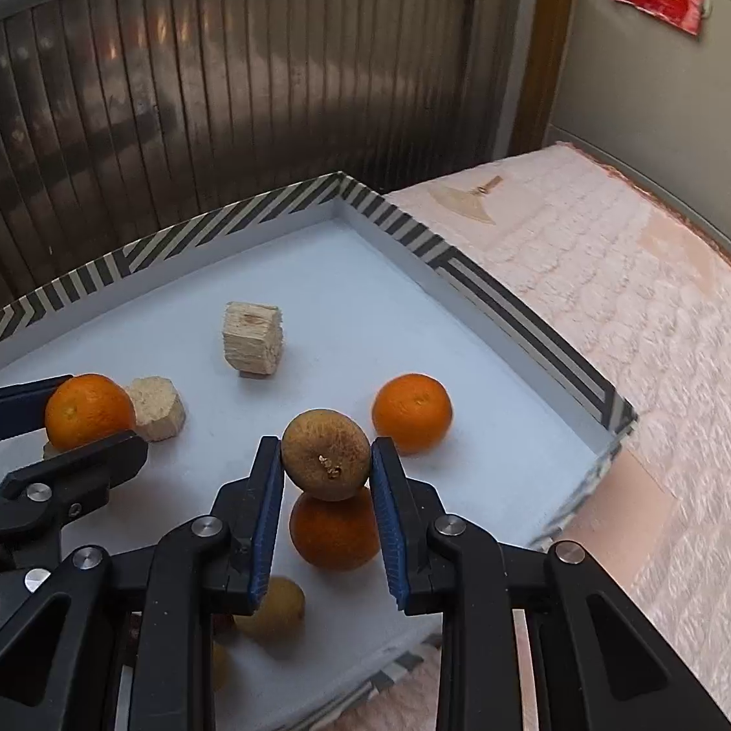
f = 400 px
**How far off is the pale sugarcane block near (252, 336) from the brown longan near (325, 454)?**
roughly 72 millimetres

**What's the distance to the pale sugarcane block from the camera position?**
roughly 163 millimetres

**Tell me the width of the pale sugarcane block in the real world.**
roughly 28 millimetres

